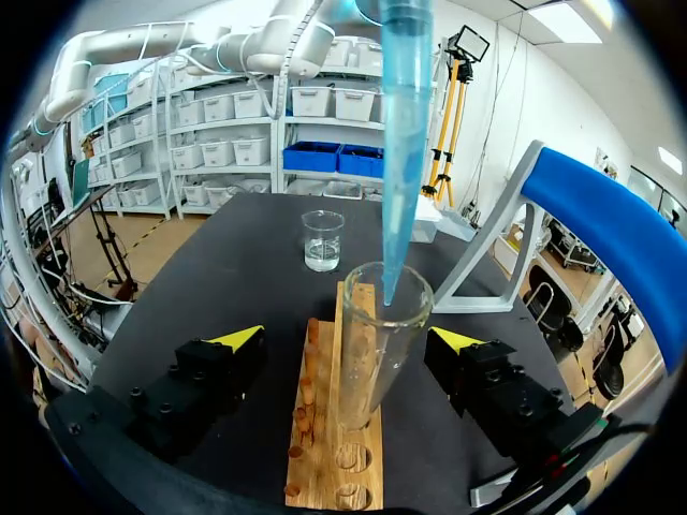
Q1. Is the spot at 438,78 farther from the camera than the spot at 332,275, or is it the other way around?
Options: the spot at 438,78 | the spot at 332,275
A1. the spot at 438,78

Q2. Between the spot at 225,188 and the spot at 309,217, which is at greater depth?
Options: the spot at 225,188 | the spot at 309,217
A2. the spot at 225,188

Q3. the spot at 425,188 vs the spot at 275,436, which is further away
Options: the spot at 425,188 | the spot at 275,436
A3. the spot at 425,188

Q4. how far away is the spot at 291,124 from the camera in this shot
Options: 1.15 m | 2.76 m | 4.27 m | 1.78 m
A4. 1.78 m

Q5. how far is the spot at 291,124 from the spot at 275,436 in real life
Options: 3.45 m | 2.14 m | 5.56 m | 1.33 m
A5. 2.14 m

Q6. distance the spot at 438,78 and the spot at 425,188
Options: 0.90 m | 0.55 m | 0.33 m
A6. 0.90 m

